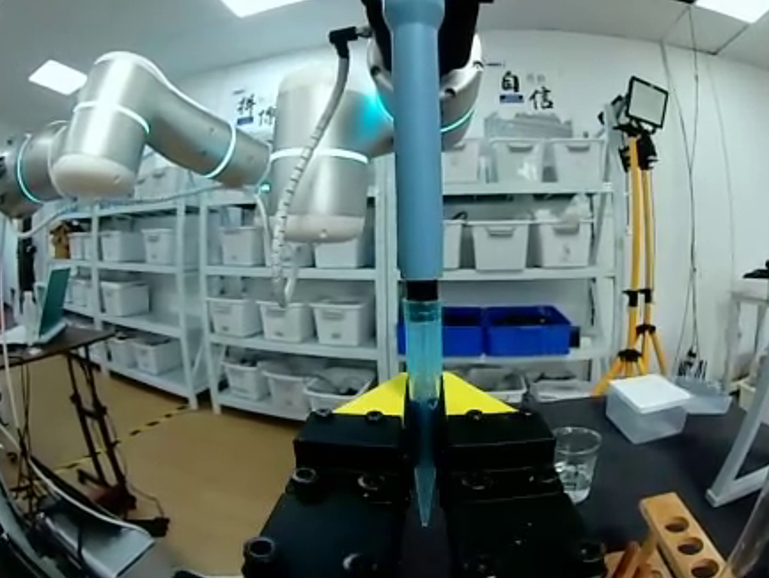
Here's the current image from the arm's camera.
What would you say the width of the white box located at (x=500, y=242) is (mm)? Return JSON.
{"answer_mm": 250}
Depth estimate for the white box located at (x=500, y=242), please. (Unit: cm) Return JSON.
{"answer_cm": 171.1}
